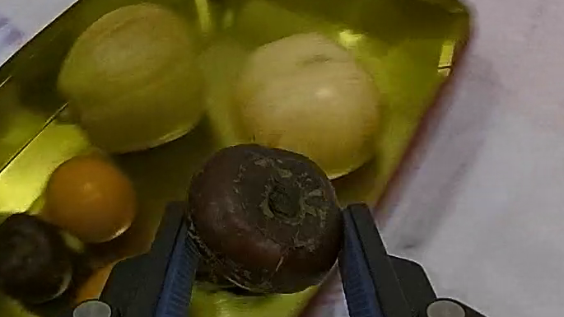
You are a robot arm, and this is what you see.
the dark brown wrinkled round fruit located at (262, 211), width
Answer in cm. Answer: The dark brown wrinkled round fruit located at (262, 211): about 3 cm.
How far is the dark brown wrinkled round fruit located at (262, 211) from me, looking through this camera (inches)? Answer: About 4 in from the camera.
